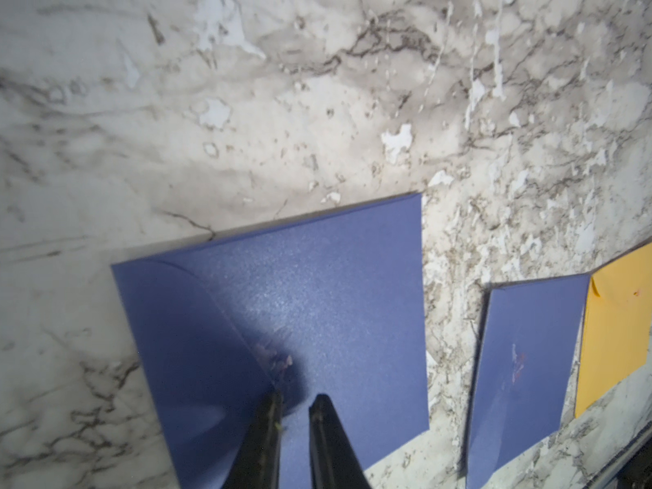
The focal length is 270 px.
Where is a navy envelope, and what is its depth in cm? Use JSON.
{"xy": [291, 308], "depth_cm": 9.5}
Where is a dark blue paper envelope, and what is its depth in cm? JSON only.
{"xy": [536, 311], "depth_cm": 15.9}
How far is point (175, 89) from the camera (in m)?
0.074
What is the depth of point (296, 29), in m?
0.084
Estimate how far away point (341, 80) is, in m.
0.093
